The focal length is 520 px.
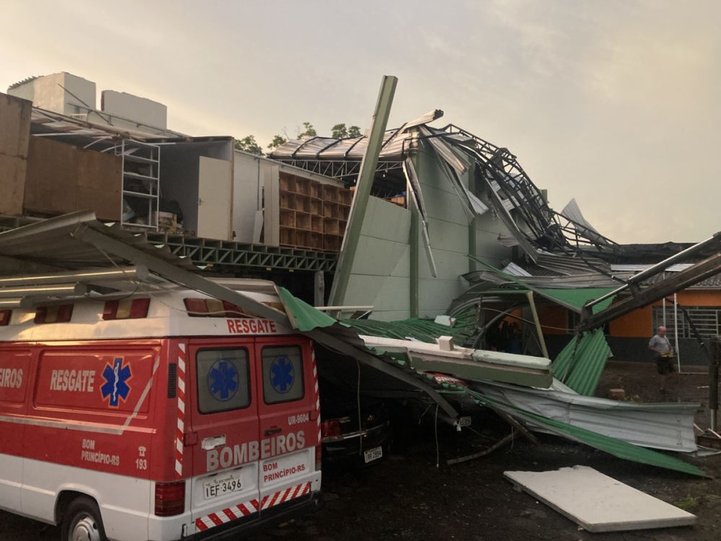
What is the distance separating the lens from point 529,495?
20.4ft

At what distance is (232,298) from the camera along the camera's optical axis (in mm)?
4160

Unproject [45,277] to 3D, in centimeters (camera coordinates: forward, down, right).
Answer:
(425, 6, -259)

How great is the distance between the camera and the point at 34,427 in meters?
4.48

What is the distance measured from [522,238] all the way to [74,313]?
623 inches

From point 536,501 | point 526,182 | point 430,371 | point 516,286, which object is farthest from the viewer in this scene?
point 526,182

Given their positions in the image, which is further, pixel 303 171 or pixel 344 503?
pixel 303 171

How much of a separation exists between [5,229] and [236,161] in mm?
5599

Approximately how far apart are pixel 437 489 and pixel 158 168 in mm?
8617

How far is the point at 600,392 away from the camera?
43.8 ft

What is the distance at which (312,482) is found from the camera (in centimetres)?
470

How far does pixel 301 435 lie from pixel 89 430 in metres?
1.73

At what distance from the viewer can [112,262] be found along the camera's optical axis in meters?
3.61

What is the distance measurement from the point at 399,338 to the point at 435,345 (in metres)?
1.70

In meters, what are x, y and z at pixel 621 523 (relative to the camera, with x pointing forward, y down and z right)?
(5.14, 2.51, 2.59)

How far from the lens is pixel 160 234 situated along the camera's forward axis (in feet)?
33.3

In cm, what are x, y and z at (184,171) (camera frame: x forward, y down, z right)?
(1220, -234, -415)

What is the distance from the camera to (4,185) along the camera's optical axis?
26.8 feet

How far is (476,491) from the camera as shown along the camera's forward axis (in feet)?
21.0

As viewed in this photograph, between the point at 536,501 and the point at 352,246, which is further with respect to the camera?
the point at 352,246

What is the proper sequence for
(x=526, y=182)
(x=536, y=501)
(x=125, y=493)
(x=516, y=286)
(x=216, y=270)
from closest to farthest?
(x=125, y=493), (x=536, y=501), (x=216, y=270), (x=516, y=286), (x=526, y=182)

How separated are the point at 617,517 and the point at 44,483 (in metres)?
5.39

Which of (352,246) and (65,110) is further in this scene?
(65,110)
